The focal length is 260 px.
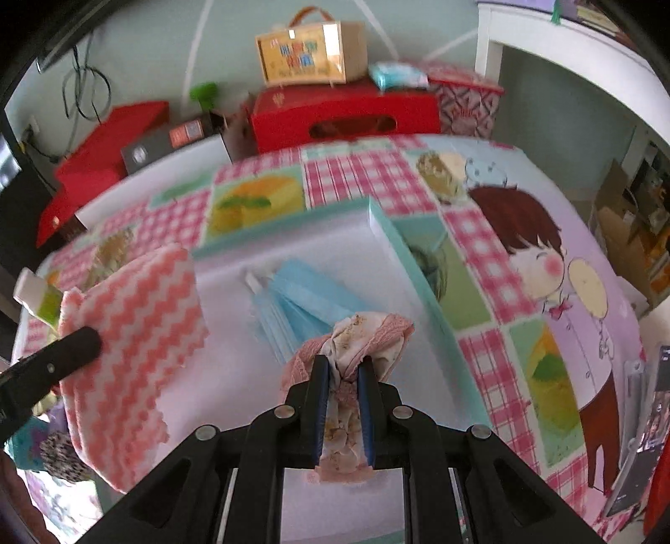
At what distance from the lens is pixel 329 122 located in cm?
36.0

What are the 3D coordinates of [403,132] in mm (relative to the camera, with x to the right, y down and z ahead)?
(113, -289, 381)

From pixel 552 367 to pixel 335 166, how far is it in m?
0.30

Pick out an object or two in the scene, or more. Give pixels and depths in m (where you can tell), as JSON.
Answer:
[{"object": "box", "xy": [402, 247], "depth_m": 0.174}, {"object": "wooden case", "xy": [310, 50]}]

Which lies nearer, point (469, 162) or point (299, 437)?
point (299, 437)

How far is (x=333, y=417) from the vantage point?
11.4 centimetres

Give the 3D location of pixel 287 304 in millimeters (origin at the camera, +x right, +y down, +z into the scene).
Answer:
(-31, 6, 154)

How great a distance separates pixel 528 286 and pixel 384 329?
155 mm

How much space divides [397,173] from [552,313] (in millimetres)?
216

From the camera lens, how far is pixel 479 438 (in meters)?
0.06

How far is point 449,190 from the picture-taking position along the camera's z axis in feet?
0.80

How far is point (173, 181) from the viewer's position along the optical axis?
1.130ft

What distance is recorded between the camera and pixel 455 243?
0.21 meters

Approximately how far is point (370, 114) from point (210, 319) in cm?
40.1

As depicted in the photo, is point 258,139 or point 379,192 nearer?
point 379,192

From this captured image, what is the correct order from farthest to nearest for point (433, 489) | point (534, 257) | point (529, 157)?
point (529, 157) → point (534, 257) → point (433, 489)

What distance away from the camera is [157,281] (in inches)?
4.86

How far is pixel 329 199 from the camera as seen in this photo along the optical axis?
0.820 ft
